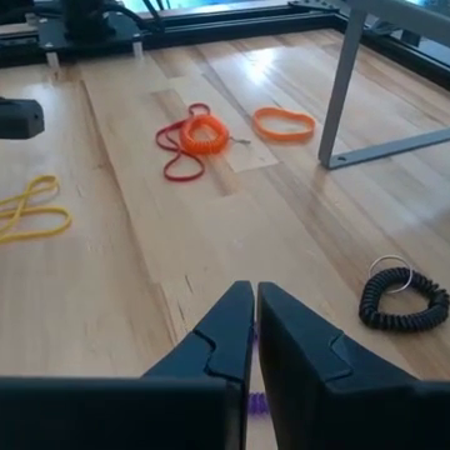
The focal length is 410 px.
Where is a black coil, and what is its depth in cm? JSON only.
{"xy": [415, 323], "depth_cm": 21.9}
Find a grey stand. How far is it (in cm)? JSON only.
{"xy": [395, 148], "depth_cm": 36.4}
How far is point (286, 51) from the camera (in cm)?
54.7
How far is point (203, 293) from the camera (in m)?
0.243
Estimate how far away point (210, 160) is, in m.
0.349
